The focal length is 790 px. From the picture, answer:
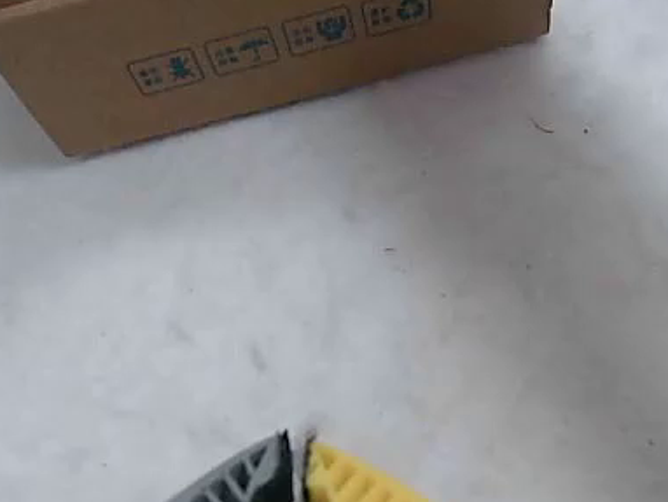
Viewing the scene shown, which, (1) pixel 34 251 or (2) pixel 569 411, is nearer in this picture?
(2) pixel 569 411

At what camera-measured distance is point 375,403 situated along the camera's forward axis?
20.6cm

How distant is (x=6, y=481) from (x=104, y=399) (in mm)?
34

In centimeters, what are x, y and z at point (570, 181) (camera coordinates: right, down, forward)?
(6.8, -2.0, 22.8)

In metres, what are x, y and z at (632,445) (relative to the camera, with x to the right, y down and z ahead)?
(0.069, 0.045, 0.181)

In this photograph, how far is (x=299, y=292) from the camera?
234 millimetres

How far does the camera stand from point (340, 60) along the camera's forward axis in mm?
265

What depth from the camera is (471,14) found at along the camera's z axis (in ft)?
0.833

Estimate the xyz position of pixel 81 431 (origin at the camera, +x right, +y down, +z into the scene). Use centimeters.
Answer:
(-7.3, 5.2, 22.6)

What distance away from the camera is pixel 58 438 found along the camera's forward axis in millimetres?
227

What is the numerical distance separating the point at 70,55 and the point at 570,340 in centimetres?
17.5

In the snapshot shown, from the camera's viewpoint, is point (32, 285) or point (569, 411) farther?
point (32, 285)

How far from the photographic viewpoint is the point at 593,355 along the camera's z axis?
19.5cm

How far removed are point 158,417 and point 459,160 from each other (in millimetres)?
118

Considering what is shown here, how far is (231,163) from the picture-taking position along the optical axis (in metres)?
0.269

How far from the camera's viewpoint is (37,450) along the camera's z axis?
0.226 meters

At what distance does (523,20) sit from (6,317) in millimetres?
191

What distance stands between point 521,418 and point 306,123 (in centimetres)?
12.9

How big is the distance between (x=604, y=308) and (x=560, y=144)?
0.190 feet

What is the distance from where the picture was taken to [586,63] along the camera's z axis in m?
0.253
